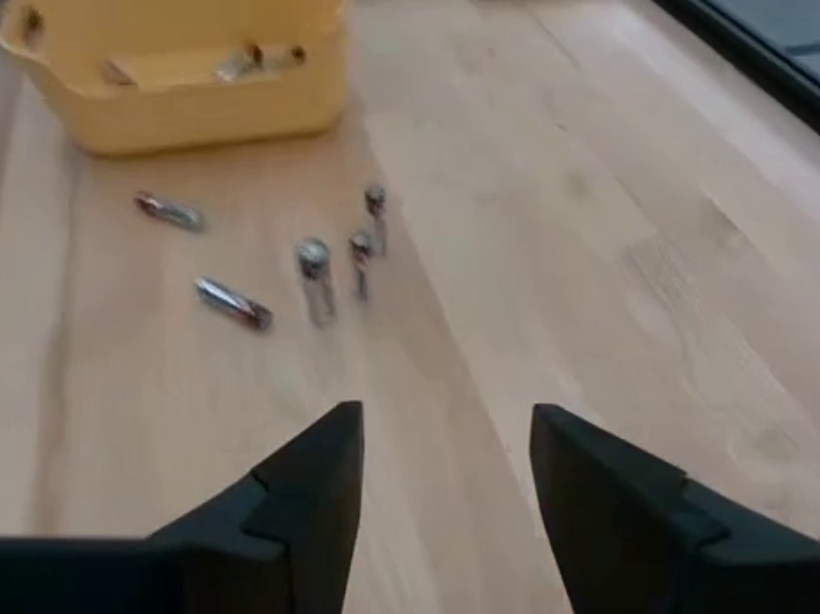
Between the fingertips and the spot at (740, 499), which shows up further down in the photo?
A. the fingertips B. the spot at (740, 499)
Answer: B
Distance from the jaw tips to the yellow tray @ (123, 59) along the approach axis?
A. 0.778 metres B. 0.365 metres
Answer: B
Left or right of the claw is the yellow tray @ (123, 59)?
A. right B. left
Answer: B
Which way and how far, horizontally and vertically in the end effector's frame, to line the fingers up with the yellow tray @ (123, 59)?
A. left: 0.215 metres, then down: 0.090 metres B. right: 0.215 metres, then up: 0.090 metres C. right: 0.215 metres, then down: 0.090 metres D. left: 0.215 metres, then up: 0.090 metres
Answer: D
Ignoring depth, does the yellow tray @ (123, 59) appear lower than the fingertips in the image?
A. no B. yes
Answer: A
